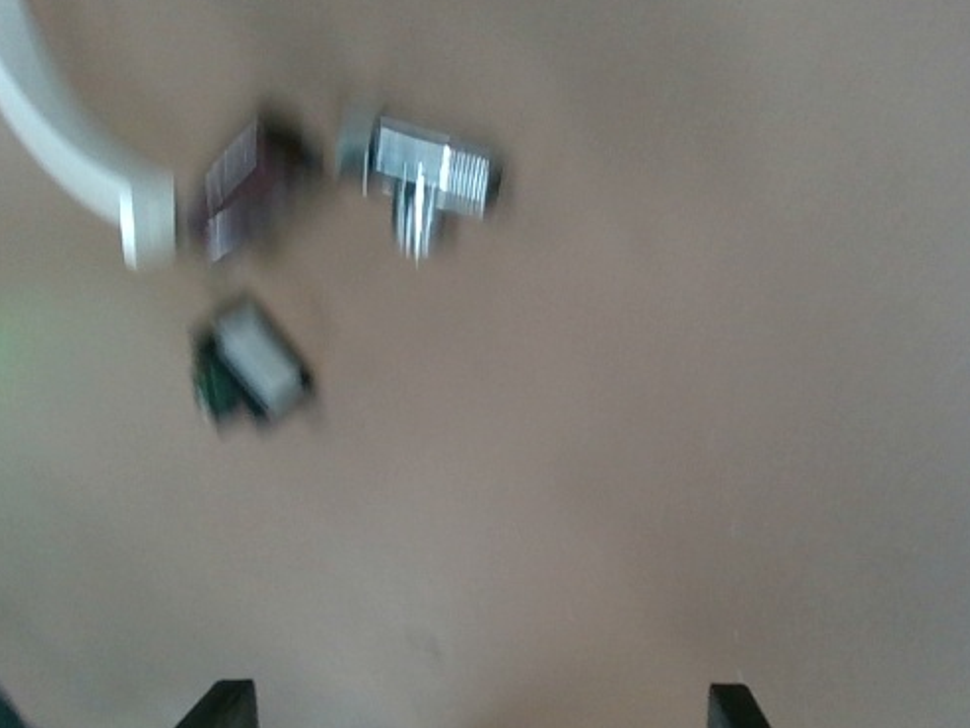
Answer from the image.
If the centre marker had to be moved to sit on the white curved clip, should the marker go left or right?
=> left
Scanning the image from right to left, would you reach the white curved clip after or before the gripper?
=> after
